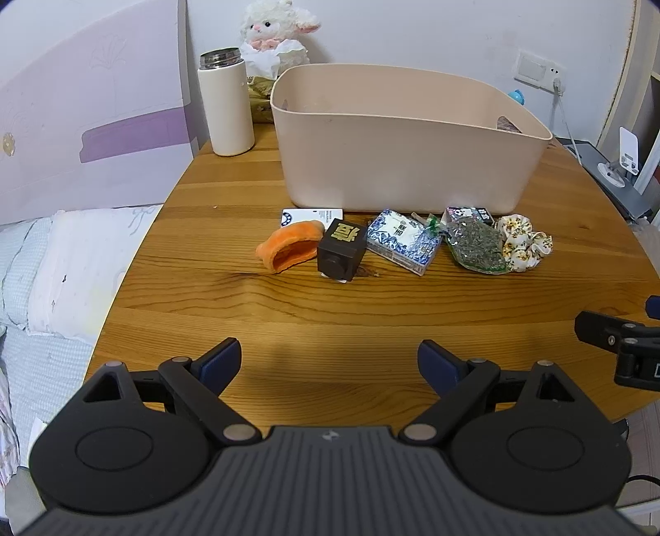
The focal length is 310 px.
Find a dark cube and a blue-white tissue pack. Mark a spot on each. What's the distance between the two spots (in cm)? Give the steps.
Dark cube: pixel (342, 246), depth ≈ 24.9 cm
Blue-white tissue pack: pixel (395, 237), depth ≈ 27.0 cm
Difference in the image plane ≈ 4.9 cm
Depth difference = 27.0 − 24.9 = 2.1 cm
Distance = √(difference in the image plane² + depth difference²) = √(4.9² + 2.1²) = 5.3 cm
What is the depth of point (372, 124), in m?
0.228
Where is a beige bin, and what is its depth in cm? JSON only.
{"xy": [370, 138], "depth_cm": 23.9}
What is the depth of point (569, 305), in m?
0.247
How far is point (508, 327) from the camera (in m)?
0.235
